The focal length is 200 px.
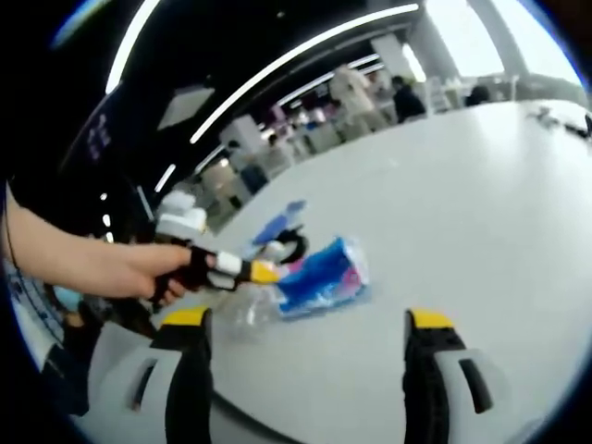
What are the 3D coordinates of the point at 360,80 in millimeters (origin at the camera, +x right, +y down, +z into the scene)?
(727, -1951, 2038)

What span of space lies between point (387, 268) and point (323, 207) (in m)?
0.28

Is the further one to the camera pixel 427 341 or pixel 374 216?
pixel 374 216

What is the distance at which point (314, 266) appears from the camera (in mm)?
252

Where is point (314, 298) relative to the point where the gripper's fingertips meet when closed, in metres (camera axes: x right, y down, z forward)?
(-0.001, 0.039, 0.114)

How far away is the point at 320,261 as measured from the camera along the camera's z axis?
0.817ft

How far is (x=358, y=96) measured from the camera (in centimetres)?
218.2

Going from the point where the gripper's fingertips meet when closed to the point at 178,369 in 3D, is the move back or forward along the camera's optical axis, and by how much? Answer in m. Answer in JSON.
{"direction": "back", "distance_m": 0.078}

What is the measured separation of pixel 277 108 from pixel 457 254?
145.78 inches

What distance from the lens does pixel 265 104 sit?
15.853 ft

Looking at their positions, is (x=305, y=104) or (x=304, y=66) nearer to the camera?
(x=305, y=104)

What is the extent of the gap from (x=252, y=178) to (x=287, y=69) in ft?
10.62

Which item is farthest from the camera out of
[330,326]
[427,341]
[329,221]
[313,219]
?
[313,219]

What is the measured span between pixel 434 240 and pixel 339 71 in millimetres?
2794

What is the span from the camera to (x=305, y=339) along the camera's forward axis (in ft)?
0.68

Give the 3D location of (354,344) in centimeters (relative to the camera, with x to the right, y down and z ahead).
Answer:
(5.1, 12.5, 17.4)

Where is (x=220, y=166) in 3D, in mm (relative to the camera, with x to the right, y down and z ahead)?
(-2212, -1537, 4593)

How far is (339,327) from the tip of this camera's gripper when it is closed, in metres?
0.10

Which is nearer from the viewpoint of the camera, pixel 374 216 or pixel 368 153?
pixel 374 216

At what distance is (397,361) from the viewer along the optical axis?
135mm

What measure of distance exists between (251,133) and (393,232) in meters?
5.60

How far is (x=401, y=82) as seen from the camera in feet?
5.78

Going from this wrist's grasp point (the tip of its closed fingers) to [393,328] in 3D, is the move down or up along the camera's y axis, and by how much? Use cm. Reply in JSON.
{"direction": "down", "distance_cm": 5.0}

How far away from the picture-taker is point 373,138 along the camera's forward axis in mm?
869

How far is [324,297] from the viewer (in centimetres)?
23.7

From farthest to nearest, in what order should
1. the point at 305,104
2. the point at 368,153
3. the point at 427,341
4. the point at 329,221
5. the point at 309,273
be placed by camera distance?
the point at 305,104 > the point at 368,153 > the point at 329,221 > the point at 309,273 > the point at 427,341

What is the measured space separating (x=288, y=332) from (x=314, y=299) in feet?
0.19
